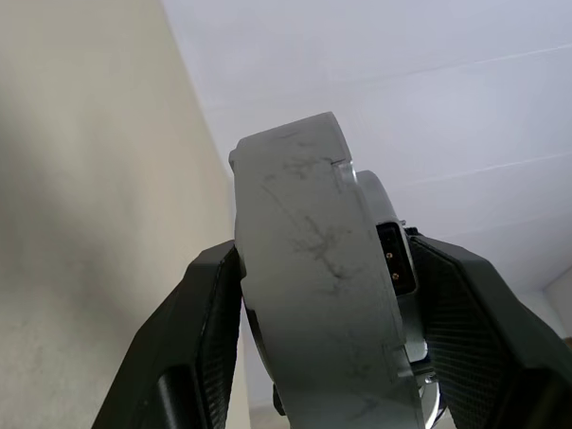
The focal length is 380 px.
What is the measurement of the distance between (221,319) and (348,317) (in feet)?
0.084

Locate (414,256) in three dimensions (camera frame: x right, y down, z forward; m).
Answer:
(0.032, 0.011, 0.094)

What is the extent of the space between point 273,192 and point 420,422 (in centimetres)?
5.9

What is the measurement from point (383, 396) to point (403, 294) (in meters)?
0.024

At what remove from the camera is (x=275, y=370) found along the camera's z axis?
7.6 centimetres

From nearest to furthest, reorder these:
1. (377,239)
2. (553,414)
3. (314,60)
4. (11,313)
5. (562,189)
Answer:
(553,414) → (377,239) → (11,313) → (314,60) → (562,189)

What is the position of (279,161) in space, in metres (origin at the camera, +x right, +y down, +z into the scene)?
(-0.002, -0.014, 0.097)

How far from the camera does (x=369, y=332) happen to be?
0.073 metres

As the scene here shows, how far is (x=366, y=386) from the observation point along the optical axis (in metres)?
0.074

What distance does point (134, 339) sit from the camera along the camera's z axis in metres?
0.067

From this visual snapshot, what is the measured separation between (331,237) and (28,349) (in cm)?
14.7

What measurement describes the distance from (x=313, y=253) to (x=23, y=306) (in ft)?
0.469

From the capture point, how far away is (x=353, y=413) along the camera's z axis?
76 millimetres

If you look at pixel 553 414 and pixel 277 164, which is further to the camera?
pixel 277 164

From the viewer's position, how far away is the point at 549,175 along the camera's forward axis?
0.849 meters

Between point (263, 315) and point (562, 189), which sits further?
point (562, 189)

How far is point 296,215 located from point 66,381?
156mm

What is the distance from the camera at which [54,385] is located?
6.40 inches

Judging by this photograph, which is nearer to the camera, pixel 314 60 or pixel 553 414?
pixel 553 414

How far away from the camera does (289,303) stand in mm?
77

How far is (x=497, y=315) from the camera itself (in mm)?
63

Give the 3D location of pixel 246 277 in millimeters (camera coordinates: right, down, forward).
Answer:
(-8, 13, 80)

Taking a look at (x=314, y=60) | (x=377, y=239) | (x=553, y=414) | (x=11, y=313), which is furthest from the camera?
(x=314, y=60)
